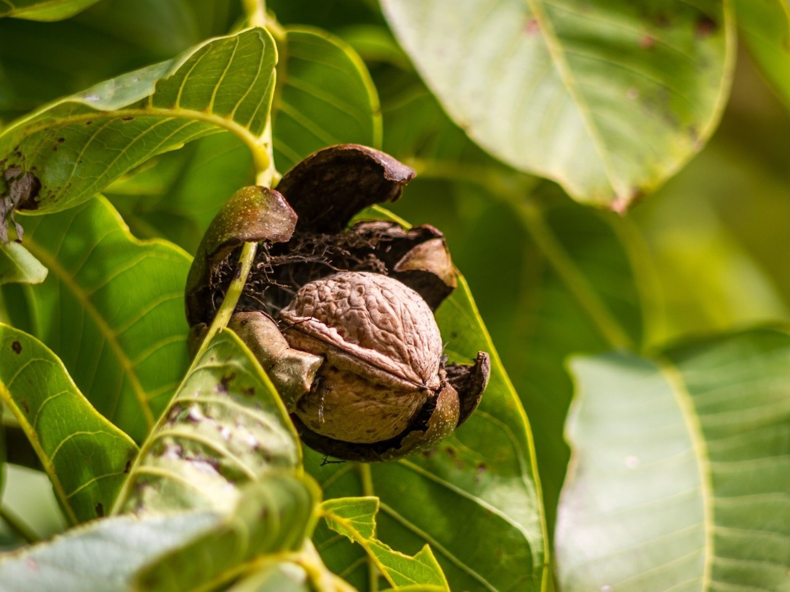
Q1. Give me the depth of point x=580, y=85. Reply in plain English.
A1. Relative to the camera, point x=580, y=85 sits at a depth of 34.9 centimeters.

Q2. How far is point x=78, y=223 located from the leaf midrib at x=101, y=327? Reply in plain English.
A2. Point x=78, y=223 and the leaf midrib at x=101, y=327 are 2.6 centimeters apart.

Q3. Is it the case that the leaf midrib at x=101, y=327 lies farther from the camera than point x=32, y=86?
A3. nope

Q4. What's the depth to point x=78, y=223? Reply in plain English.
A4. Looking through the camera, point x=78, y=223 is about 29.7 centimeters away.

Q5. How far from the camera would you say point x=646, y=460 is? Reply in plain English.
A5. Point x=646, y=460 sits 35.5 centimeters from the camera.

